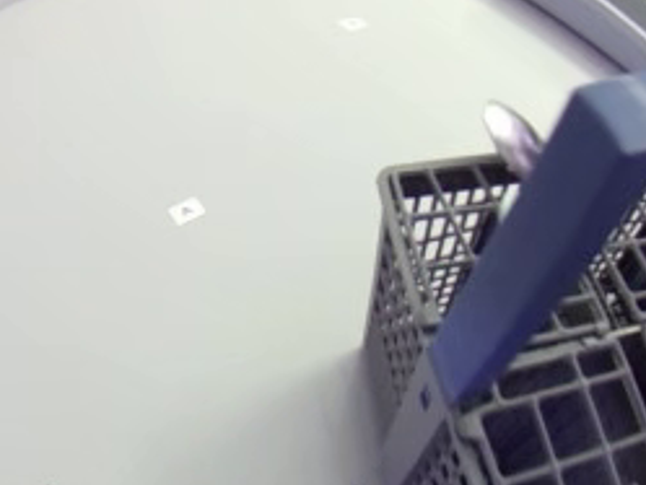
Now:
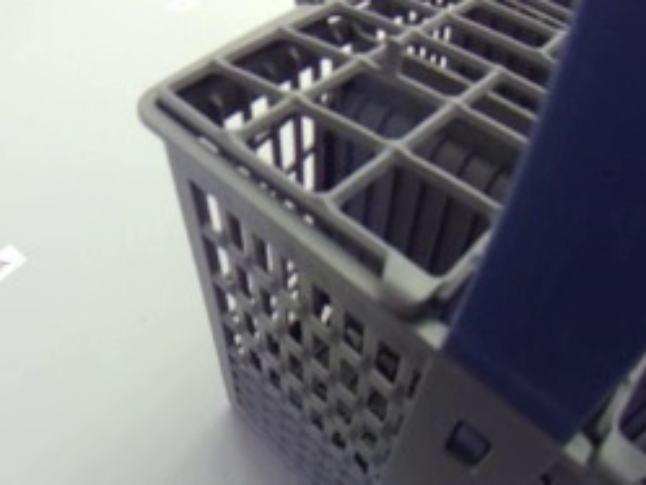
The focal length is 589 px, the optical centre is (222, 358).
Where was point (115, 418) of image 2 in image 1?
[252, 339]
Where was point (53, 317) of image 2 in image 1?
[220, 259]
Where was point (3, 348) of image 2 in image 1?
[180, 272]
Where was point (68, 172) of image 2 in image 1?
[245, 150]
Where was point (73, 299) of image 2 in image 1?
[237, 250]
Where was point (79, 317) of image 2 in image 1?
[239, 264]
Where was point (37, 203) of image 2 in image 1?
[218, 169]
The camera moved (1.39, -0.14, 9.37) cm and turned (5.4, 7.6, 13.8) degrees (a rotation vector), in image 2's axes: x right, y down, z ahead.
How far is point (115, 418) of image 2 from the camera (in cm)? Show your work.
Match in image 1: (252, 339)
Lens distortion: small
With the camera's turn undone = (252, 339) rotated by (-5.4, -7.6, -13.8) degrees = (176, 397)
Disparity in x = 176 - 115 = 61 px
Pixels from centre = 176 - 222 = -46 px
Depth = (focal length * move right - pixels from centre * move ahead) / disparity = (589 * 1.39 - (-46) * 9.37) / 61 = (818.71 - (-431.02)) / 61 = 1249.73 / 61 = 20.5 cm
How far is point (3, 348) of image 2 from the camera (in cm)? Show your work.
Match in image 1: (180, 272)
Lens distortion: too large to triangulate
Depth ~ 21.7 cm
